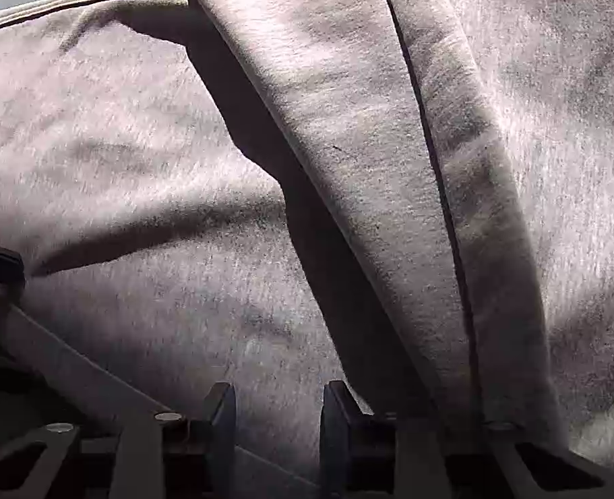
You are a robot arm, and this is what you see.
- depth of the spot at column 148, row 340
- 0.198 metres
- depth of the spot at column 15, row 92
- 0.271 metres
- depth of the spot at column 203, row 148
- 0.217 metres
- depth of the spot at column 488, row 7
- 0.196 metres
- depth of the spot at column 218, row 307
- 0.194 metres
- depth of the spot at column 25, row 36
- 0.287 metres
